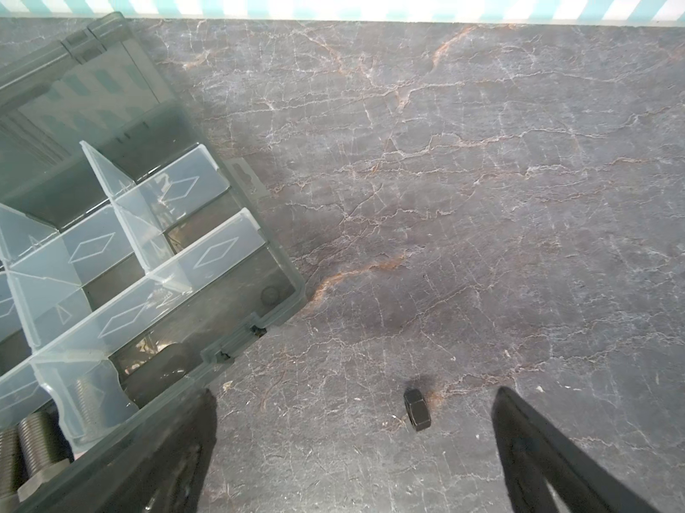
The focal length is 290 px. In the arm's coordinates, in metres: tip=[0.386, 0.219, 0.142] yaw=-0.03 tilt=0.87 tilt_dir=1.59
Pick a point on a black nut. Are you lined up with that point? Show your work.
Black nut: at (418, 409)
Going straight down, the gripper lands at: (359, 390)
Offset right in the image ≈ 0.038 m
Offset up in the image ≈ -0.010 m
Image right, in the arm's axes = (cos(yaw), sin(yaw)) = (cos(-0.03), sin(-0.03)) = (1.000, -0.030)
Image up, in the arm's axes = (-sin(yaw), cos(yaw)) = (0.030, 1.000)
Move = offset right × image right + offset up × image up = 0.038 × (1.000, -0.030) + (-0.010) × (0.030, 1.000) = (0.038, -0.011) m
Target = tip + move = (0.386, 0.219) + (0.038, -0.011) = (0.424, 0.208) m
Length of the move = √(0.038² + (-0.011)²) = 0.040 m
Lined up (within 0.02 m)? 0.040 ≥ 0.02, so no
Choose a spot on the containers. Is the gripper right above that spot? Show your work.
Containers: at (84, 266)
Going straight down, the gripper lands at: (359, 390)
Offset right in the image ≈ -0.214 m
Offset up in the image ≈ 0.084 m
Image right, in the arm's axes = (cos(yaw), sin(yaw)) = (cos(-0.03), sin(-0.03)) = (1.000, -0.030)
Image up, in the arm's axes = (-sin(yaw), cos(yaw)) = (0.030, 1.000)
Move = offset right × image right + offset up × image up = -0.214 × (1.000, -0.030) + 0.084 × (0.030, 1.000) = (-0.211, 0.090) m
Target = tip + move = (0.386, 0.219) + (-0.211, 0.090) = (0.175, 0.309) m
Length of the move = √((-0.211)² + 0.090²) = 0.229 m
Lined up (within 0.02 m)? 0.229 ≥ 0.02, so no
